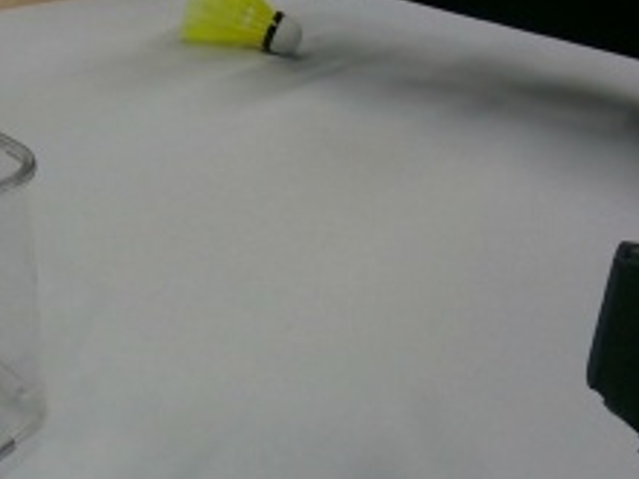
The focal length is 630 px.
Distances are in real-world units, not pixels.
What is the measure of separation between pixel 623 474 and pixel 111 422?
147 mm

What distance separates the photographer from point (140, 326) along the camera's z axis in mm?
202

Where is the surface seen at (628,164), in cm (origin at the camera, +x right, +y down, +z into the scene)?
(17.4, -4.3, 39.1)

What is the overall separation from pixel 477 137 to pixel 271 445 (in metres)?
0.26

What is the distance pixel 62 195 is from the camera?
10.03 inches

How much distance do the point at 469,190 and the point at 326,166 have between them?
7.1 cm

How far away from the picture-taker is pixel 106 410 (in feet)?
0.56

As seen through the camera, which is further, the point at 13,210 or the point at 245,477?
the point at 245,477

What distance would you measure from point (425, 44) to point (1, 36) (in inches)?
12.78

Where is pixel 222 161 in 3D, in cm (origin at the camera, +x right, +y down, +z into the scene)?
(-4.8, -3.8, 30.6)

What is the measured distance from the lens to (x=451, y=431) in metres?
0.19

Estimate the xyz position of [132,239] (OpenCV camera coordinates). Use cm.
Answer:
(-7.3, 0.0, 23.9)

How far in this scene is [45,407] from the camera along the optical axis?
0.16 metres

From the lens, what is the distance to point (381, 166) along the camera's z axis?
33.1cm

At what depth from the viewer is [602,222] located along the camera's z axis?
0.32m

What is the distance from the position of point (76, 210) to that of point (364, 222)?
0.12 metres

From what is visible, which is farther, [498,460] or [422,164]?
[422,164]

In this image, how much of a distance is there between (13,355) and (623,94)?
1.574ft

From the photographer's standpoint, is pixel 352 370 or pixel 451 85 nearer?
pixel 352 370

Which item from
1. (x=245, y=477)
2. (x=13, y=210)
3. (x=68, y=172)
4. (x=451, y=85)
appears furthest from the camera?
(x=451, y=85)

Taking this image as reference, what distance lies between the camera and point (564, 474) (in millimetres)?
191

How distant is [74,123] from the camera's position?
0.31m

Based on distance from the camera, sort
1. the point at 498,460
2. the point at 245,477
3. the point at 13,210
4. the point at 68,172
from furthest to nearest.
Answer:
the point at 68,172
the point at 498,460
the point at 245,477
the point at 13,210
